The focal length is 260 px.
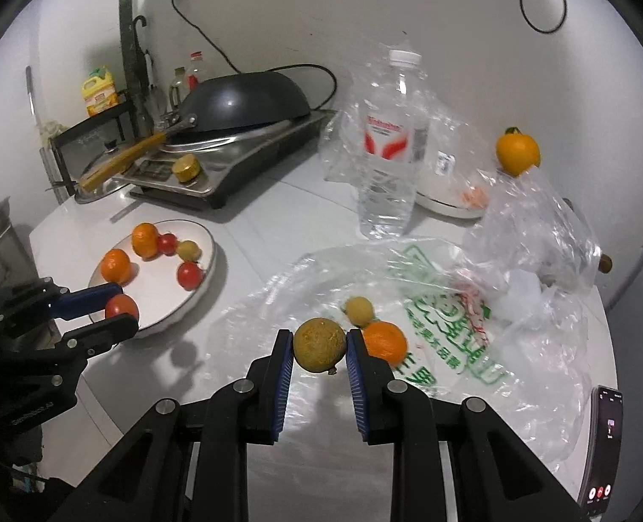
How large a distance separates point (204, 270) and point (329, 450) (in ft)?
0.693

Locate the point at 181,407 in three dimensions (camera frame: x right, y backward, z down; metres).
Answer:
(-0.046, -0.067, 0.048)

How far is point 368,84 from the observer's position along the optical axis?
0.938 ft

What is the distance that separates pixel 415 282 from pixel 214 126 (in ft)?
1.353

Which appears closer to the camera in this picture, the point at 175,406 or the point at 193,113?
the point at 175,406

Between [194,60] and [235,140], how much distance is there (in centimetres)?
43.8

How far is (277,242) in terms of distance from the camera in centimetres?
32.1

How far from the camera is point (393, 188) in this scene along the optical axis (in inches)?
10.62

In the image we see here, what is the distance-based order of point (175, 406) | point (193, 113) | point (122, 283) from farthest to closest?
point (193, 113)
point (122, 283)
point (175, 406)

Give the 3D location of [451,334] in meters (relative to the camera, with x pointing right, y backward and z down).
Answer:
(0.125, -0.223, 0.070)

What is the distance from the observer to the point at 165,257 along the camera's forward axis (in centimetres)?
29.0

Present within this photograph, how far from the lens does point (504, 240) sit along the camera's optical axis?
20.3cm

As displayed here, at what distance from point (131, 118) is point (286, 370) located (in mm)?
1175

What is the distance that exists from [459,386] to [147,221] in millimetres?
485

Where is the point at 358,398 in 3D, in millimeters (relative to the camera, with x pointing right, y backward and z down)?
(13, -80, 47)

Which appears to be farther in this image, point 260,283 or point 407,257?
point 260,283

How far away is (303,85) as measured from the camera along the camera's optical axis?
563 mm

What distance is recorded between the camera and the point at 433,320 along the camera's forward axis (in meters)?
0.237

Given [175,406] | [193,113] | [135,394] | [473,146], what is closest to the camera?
[175,406]

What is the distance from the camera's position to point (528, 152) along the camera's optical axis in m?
0.332

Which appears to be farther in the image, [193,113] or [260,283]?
[193,113]

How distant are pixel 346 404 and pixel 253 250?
0.206 m

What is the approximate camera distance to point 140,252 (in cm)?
26.9
